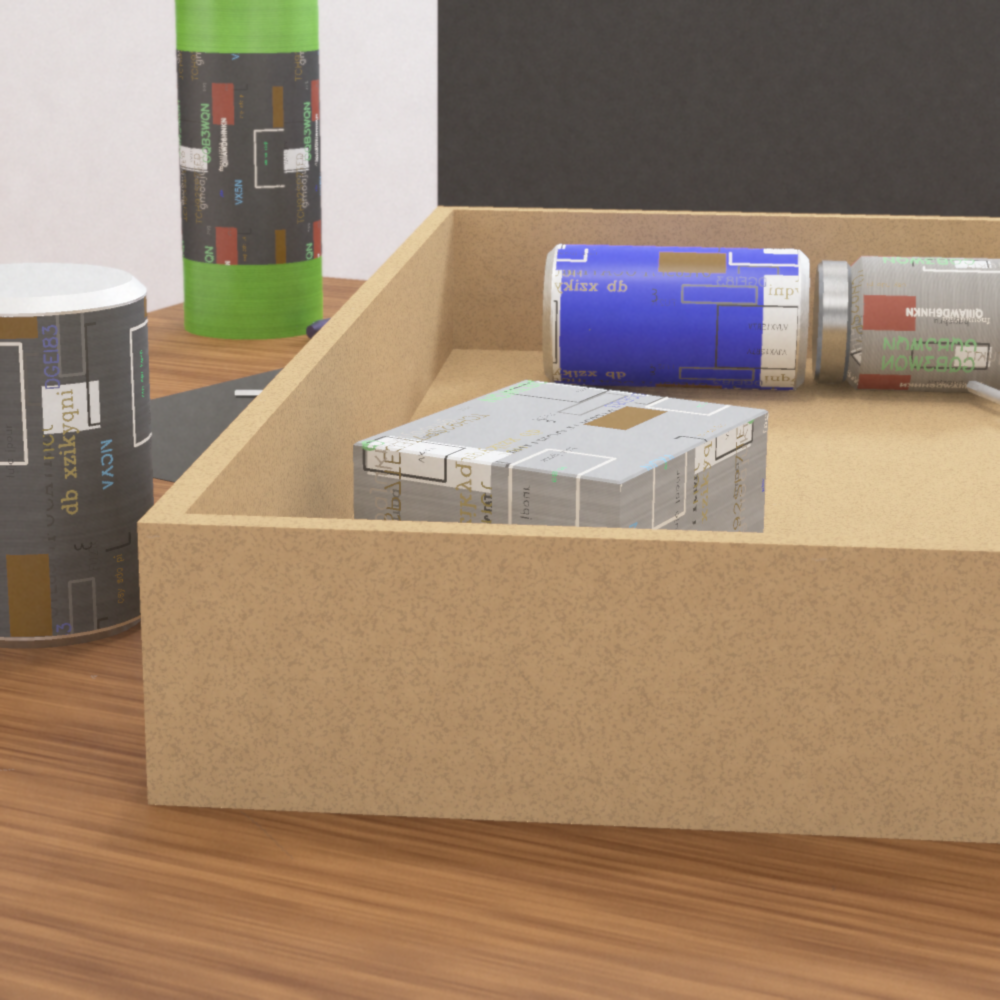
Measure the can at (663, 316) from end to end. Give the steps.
Actual span ≈ 12.1 cm
Edges: (543, 313), (808, 320)
Apparent span = √((808 − 543)² + (320 − 313)²) = 265 px
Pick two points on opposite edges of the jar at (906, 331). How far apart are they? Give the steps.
Actual span ≈ 6.2 cm
Edges: (905, 390), (908, 257)
Apparent span = √((908 − 905)² + (390 − 257)²) = 133 px
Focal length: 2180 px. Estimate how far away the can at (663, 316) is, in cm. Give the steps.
Depth = focal length × actual span / apparent span = 2180 × 12.1 / 265 = 99.5 cm
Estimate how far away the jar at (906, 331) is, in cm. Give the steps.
Depth = focal length × actual span / apparent span = 2180 × 6.2 / 133 = 101.6 cm
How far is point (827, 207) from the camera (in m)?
1.470
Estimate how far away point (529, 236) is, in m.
1.105
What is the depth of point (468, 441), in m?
0.703
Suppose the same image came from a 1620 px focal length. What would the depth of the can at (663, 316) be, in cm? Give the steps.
Depth = focal length × actual span / apparent span = 1620 × 12.1 / 265 = 74.0 cm
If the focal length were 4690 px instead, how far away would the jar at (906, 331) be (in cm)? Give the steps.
Depth = focal length × actual span / apparent span = 4690 × 6.2 / 133 = 218.6 cm
